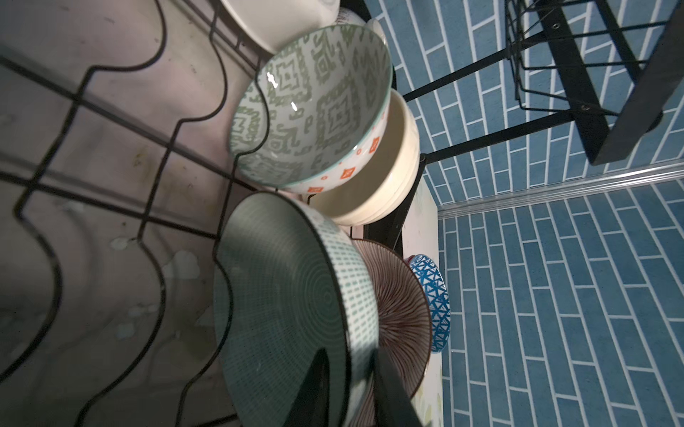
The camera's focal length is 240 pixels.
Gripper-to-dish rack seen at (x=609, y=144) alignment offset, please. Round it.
18 centimeters to the right, 6 centimeters up

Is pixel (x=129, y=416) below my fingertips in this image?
yes

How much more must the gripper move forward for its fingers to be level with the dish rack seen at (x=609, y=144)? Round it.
11 centimeters

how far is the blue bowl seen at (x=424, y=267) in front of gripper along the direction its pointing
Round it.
23 centimeters

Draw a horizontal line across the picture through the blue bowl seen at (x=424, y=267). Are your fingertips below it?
yes

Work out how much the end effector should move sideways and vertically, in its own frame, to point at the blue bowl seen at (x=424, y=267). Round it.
12 centimeters to the right, 13 centimeters down

